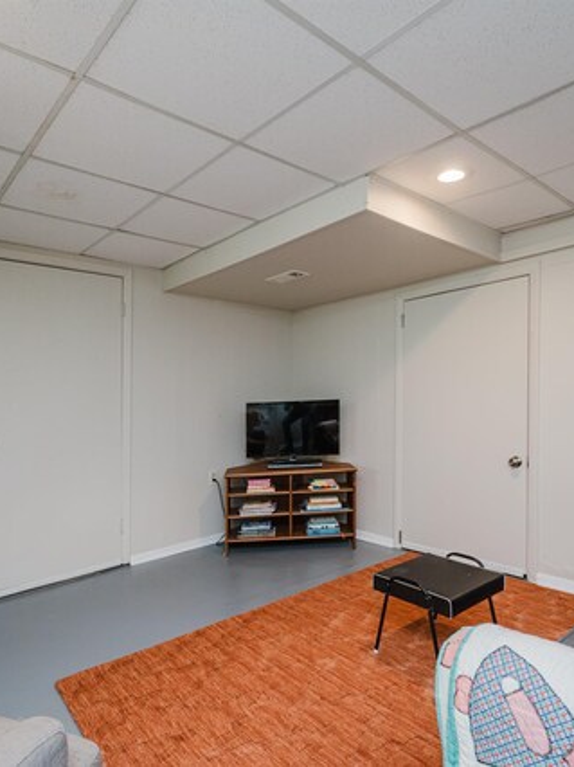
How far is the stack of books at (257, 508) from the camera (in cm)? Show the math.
Edge pixels: (238, 510), (275, 508)
True size ~ 32.6 cm
Size in pixels = sqrt((275 - 238)**2 + (510 - 508)**2) = 37 px
Focal length ~ 480 px
Distance = focal length * true size / size in pixels = 480 * 32.6 / 37 = 422.9 cm
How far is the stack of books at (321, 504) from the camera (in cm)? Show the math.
Edge pixels: (304, 504), (342, 502)
True size ~ 34.1 cm
Size in pixels = sqrt((342 - 304)**2 + (504 - 502)**2) = 38 px
Distance = focal length * true size / size in pixels = 480 * 34.1 / 38 = 430.7 cm
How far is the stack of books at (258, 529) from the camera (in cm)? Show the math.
Edge pixels: (238, 529), (275, 528)
True size ~ 32.5 cm
Size in pixels = sqrt((275 - 238)**2 + (529 - 528)**2) = 37 px
Distance = focal length * true size / size in pixels = 480 * 32.5 / 37 = 421.6 cm
